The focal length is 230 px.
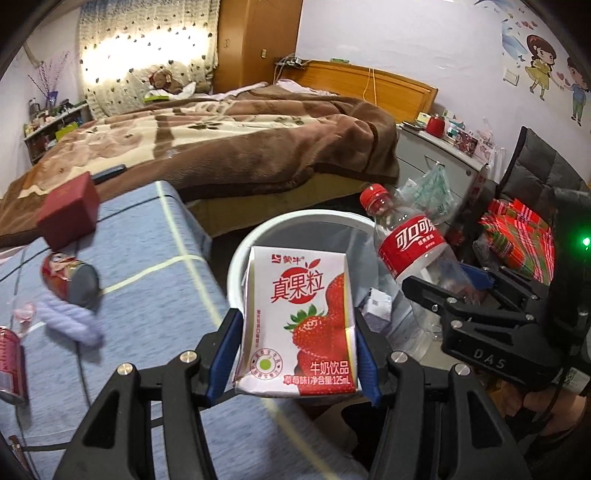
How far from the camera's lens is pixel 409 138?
775mm

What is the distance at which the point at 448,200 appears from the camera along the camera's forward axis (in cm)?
72.3

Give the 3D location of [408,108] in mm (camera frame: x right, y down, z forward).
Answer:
(653, -826, 961)

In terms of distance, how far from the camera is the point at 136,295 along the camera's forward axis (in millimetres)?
194

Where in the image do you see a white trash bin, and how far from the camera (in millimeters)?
(284, 218), 297 millimeters

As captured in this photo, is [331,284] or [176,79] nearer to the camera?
[331,284]

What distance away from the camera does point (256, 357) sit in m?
0.09

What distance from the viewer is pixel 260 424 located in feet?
0.44

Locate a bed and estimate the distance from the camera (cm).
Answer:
[222, 144], 56.2 cm

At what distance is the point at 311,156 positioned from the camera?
679 mm

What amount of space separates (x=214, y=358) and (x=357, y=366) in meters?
0.06

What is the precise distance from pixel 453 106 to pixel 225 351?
1.47 m

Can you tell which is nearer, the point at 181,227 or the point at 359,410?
the point at 181,227

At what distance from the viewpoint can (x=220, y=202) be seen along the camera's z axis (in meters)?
0.58

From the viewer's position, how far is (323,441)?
0.13 meters

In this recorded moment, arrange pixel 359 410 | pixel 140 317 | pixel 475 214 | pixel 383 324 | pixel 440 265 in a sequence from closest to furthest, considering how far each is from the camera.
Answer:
pixel 440 265
pixel 140 317
pixel 383 324
pixel 359 410
pixel 475 214

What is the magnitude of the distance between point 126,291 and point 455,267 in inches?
12.43

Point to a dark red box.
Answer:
(68, 214)

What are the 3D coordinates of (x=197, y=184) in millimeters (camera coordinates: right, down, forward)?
(-238, -177, 517)

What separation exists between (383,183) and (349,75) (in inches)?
36.45

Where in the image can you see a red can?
(68, 281)
